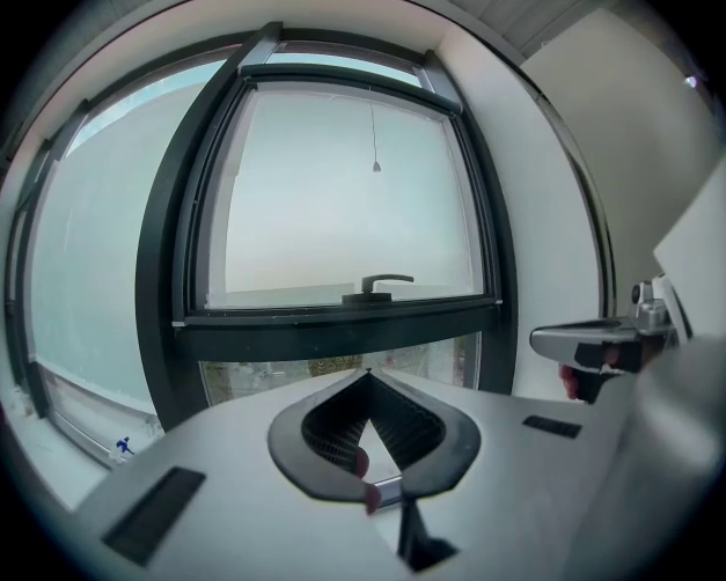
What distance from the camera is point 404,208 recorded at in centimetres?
45.6

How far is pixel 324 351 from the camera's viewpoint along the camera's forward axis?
1.080 ft

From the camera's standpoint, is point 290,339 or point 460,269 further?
point 460,269

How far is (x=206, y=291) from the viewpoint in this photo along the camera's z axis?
12.45 inches

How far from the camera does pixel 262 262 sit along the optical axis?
35.9 cm

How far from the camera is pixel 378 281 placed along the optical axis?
16.37 inches

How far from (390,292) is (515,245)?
0.434m

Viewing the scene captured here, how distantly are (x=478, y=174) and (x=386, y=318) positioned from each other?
580 millimetres

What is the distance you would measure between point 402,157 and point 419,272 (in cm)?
37.7

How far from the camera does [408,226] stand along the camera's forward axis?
45.4 cm

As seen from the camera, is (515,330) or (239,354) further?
(515,330)

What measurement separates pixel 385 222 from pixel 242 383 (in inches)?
21.49

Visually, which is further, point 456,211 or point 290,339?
point 456,211

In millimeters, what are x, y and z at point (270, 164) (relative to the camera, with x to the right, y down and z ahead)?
(-242, -326, 366)

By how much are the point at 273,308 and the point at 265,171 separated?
13.69 inches

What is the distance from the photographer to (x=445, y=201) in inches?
19.62

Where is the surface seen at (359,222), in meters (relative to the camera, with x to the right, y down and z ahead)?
(-0.009, -0.169, 0.418)

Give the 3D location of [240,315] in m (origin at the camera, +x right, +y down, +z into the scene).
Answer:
(-0.238, 0.049, 0.299)

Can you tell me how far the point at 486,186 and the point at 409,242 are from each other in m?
0.364

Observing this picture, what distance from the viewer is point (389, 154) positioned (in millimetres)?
458

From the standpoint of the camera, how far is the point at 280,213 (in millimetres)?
372
